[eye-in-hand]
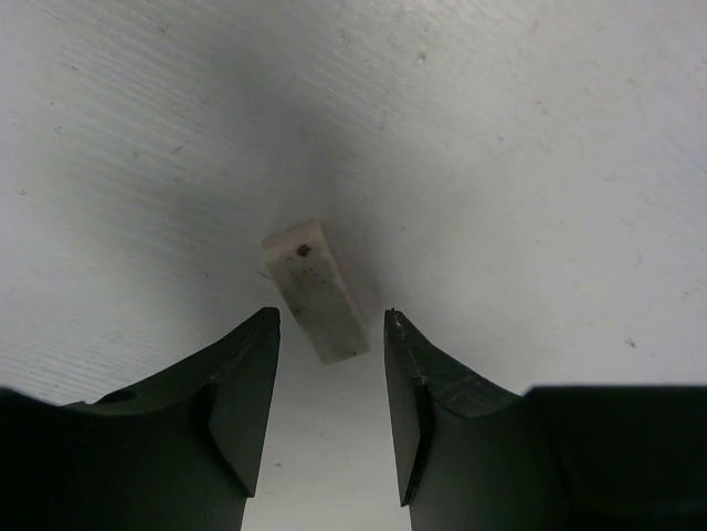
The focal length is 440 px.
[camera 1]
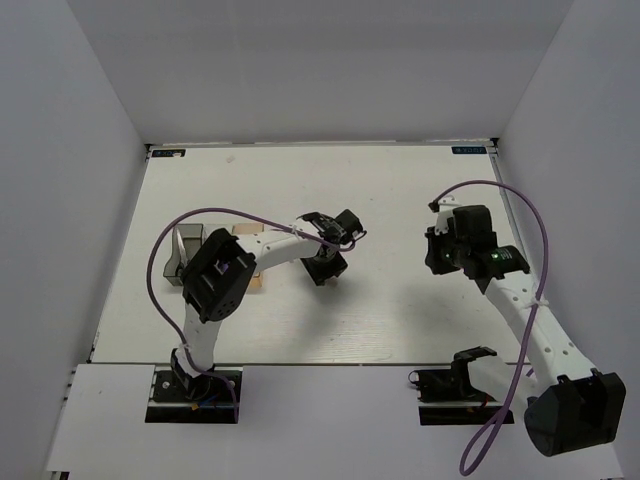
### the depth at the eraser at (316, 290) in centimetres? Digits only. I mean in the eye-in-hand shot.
14.3

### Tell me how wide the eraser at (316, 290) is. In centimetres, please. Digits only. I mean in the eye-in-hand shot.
2.1

